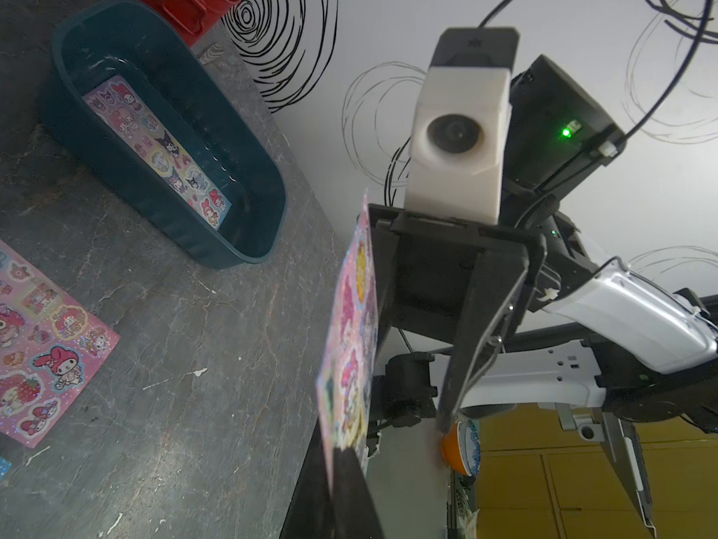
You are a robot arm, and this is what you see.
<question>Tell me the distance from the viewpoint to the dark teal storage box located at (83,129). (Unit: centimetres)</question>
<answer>23.9</answer>
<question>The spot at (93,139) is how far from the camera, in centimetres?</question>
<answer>24.5</answer>
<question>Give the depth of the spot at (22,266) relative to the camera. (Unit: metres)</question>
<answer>0.219</answer>
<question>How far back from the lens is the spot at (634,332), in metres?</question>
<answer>0.338</answer>
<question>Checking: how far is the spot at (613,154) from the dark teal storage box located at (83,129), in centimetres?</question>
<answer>36.9</answer>
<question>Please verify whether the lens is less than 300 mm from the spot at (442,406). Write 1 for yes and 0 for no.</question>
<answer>1</answer>
